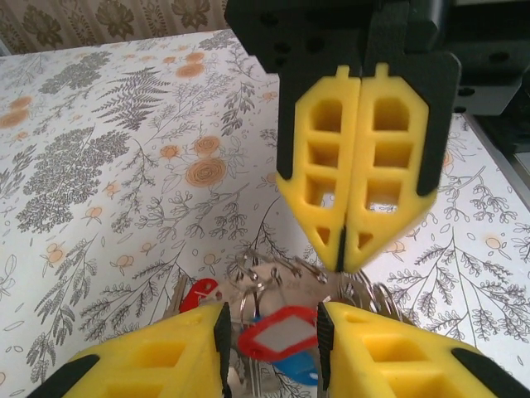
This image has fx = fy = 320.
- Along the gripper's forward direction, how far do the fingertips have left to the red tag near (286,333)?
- 28 mm.
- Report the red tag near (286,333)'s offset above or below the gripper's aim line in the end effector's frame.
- 39 mm down.
